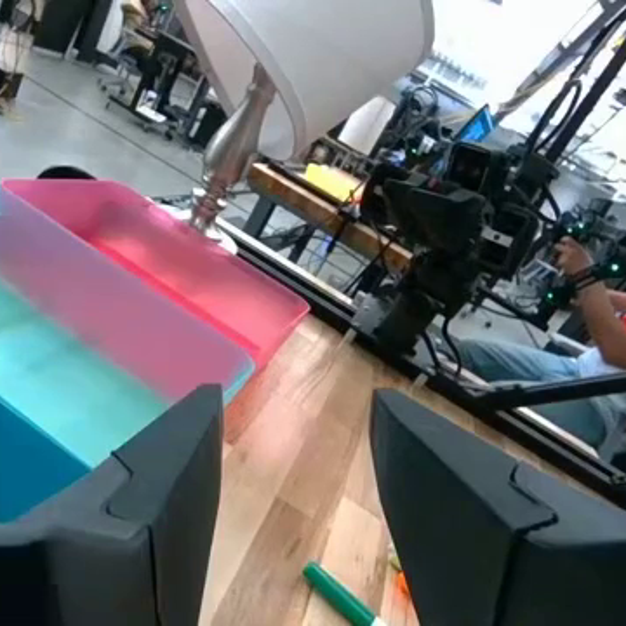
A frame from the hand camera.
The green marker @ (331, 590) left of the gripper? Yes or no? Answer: no
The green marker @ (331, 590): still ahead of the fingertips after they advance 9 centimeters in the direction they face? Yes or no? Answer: yes
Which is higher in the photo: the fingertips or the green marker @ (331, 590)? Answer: the fingertips
